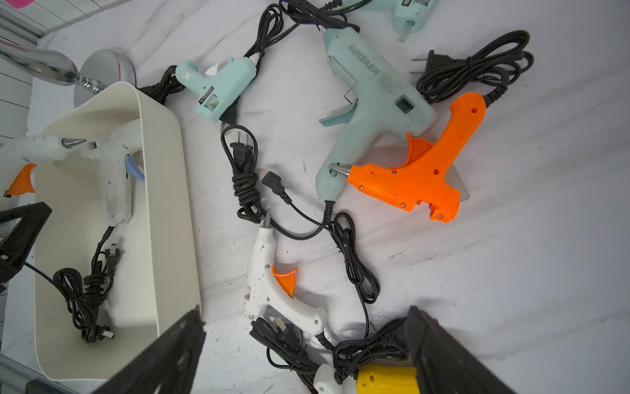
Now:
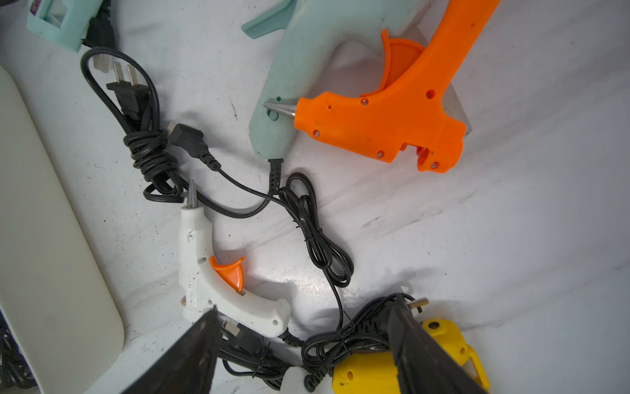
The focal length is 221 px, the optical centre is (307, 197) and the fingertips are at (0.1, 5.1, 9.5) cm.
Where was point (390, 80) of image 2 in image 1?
[411, 160]
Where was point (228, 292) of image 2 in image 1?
[282, 294]
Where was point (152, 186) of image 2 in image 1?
[242, 209]
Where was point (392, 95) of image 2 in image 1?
[412, 169]
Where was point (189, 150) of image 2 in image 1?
[273, 188]
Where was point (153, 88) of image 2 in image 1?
[256, 148]
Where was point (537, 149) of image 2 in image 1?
[522, 216]
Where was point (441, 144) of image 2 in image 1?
[443, 203]
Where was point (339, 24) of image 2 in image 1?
[380, 125]
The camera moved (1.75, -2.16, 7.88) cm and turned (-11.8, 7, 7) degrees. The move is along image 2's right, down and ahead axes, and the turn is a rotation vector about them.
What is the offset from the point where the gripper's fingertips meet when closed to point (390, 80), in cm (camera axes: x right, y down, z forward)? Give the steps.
In image 1: (411, 160)
Lens distortion: small, but non-square pixels can throw off triangulation
Depth by eye ≈ 13.4 cm
Right of the camera ≈ 5.1 cm
Down from the camera ≈ -6.6 cm
Offset = (right, down, depth) − fingertips = (5.1, -6.6, 13.4) − (0.1, 5.1, 9.5) = (5.0, -11.7, 3.9) cm
Is that point where the fingertips would close? no
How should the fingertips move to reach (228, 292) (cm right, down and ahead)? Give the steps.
In image 1: (282, 294)
Lens distortion: small
Without the rotation = (282, 294) rotated by (11.8, -7, -7) degrees = (266, 249)
Disparity in y = 249 − 292 = -43 px
Pixels from centre = 249 − 197 = 52 px
Depth = (focal length × move down − pixels from centre × move ahead) ÷ disparity = (221 × (-2.16) − 52 × 7.88) ÷ (-43) = (-477.36 − 409.76) ÷ (-43) = -887.12 ÷ (-43) = 20.6 cm
Right of the camera ≈ -7.3 cm
Down from the camera ≈ 8.3 cm
Offset = (right, down, depth) − fingertips = (-7.3, 8.3, 20.6) − (0.1, 5.1, 9.5) = (-7.4, 3.2, 11.1) cm
Is that point where the fingertips would close? no
